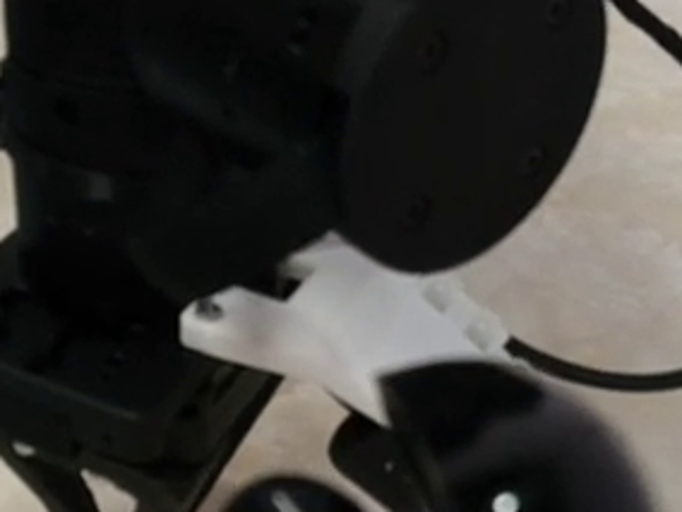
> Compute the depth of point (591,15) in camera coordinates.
18.9 cm
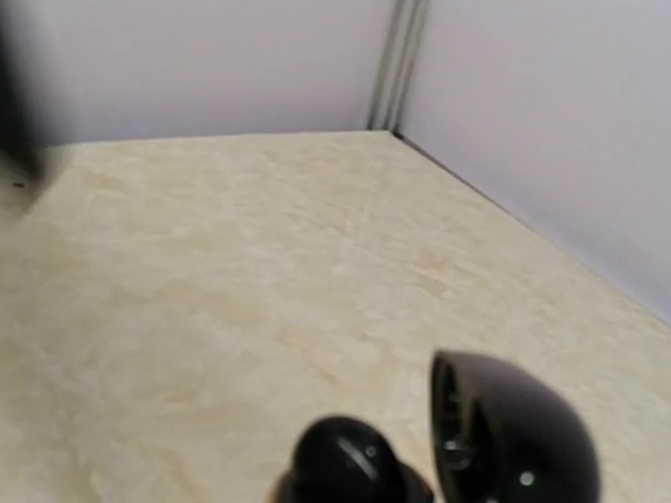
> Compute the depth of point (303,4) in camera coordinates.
84.7 cm
